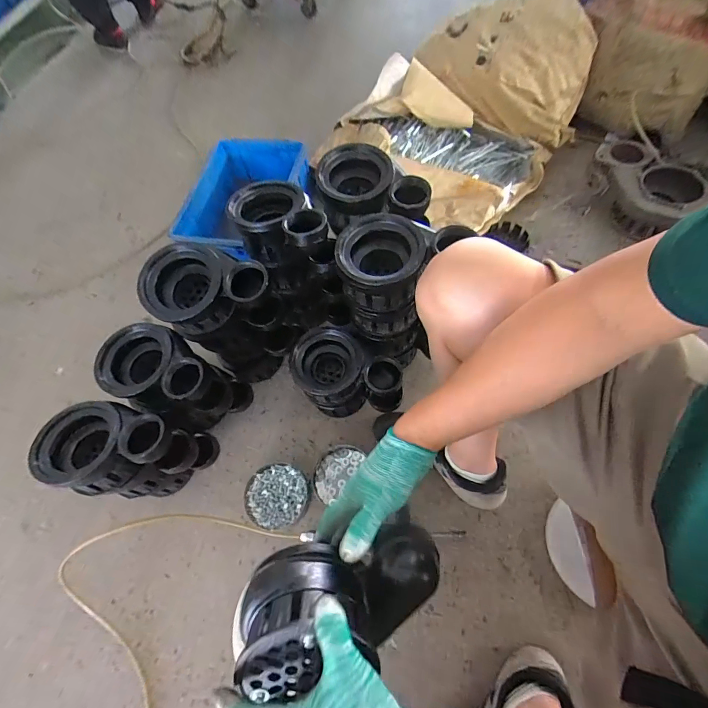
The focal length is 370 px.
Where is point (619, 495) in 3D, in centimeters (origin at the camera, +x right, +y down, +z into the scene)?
(29.0, 15.4, 40.2)

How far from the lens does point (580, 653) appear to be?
61.9 centimetres

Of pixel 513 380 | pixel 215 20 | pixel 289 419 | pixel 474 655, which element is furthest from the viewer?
pixel 215 20

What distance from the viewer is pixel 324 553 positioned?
403 mm

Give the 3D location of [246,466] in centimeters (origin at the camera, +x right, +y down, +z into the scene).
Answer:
(-24.0, 25.1, 82.5)

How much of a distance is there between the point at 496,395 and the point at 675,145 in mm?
1184

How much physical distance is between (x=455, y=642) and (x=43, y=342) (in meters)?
1.216

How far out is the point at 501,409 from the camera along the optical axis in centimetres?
37.6

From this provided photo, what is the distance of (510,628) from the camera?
0.656 m

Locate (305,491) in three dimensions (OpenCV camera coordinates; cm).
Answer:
(-10.1, 28.7, 76.8)

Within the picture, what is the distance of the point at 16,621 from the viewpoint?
0.735m

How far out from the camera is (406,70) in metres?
1.010

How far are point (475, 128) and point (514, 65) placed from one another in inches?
6.68

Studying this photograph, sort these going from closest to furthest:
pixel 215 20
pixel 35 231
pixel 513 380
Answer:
pixel 513 380, pixel 35 231, pixel 215 20

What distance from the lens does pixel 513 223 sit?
3.268 ft

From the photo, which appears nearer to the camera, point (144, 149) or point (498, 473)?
point (498, 473)

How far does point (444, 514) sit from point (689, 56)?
1331 mm

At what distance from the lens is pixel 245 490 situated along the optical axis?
79.4 cm

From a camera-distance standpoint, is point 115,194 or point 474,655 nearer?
point 474,655

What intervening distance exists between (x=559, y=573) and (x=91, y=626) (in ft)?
2.926

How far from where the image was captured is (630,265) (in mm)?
314

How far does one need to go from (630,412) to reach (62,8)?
264.0 centimetres

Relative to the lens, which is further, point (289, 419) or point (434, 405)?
point (289, 419)
